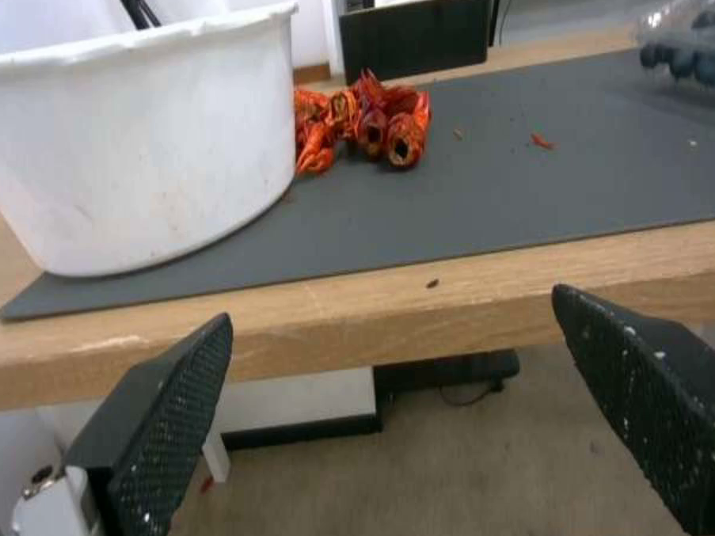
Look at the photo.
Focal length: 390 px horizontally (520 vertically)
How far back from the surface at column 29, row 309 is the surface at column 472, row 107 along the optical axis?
~191 millimeters

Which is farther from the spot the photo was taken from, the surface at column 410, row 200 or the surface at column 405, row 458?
The surface at column 405, row 458

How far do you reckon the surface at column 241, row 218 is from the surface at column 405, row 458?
~908 millimeters

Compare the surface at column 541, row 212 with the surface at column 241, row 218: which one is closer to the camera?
The surface at column 541, row 212

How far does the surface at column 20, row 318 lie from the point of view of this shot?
~200 millimeters

